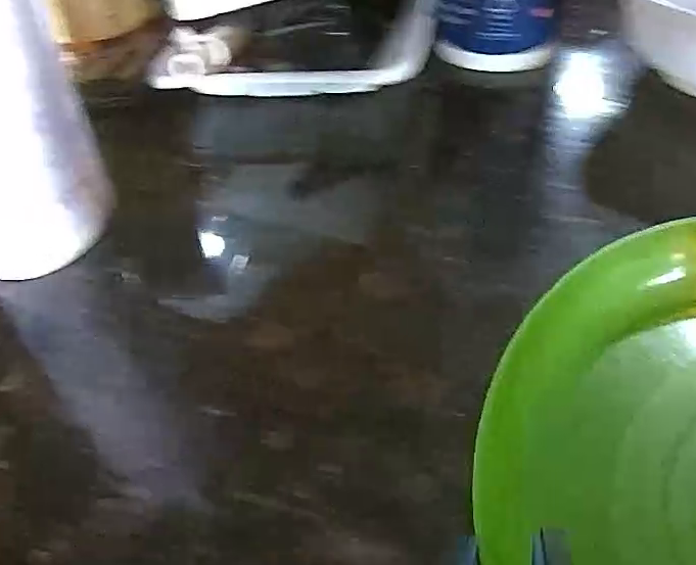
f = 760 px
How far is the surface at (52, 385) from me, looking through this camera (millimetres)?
about 247 millimetres
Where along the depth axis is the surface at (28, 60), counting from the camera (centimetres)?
about 24.4 centimetres
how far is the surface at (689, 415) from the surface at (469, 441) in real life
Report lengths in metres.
about 0.062 metres
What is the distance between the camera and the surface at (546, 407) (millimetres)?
about 184 millimetres
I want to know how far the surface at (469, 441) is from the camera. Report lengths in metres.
about 0.210 metres
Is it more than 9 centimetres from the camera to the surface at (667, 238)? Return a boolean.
true
